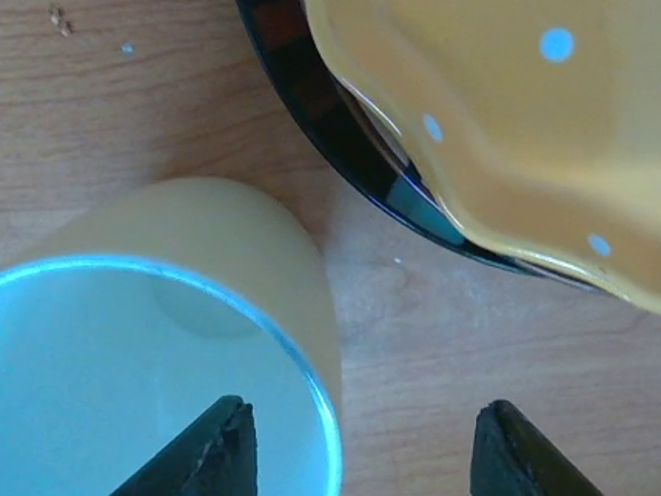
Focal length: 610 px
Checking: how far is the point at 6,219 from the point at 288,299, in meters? It's about 0.129 meters.
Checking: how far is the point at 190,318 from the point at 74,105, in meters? It's about 0.078 meters.
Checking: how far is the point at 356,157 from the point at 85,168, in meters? It's about 0.091 meters.
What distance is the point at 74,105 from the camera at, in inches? Roughly 7.5 inches.
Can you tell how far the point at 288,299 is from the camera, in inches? Depth: 4.8 inches.
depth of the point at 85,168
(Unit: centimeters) Maybe 19.7 centimeters.
